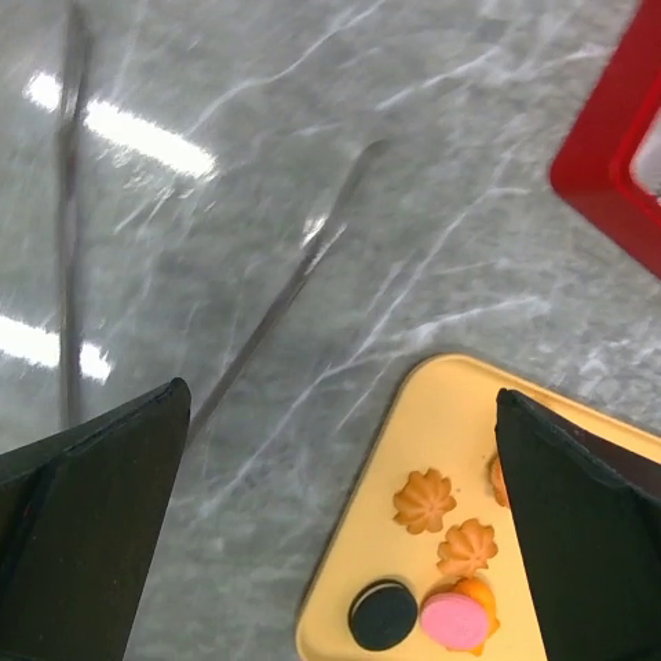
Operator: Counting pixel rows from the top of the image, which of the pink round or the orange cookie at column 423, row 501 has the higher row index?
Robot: the pink round
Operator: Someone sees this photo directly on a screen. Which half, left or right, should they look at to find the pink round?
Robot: right
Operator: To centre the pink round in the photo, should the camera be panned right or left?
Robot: right
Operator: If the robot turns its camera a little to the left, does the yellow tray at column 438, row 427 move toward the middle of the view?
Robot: no
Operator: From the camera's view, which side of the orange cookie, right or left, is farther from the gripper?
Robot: right
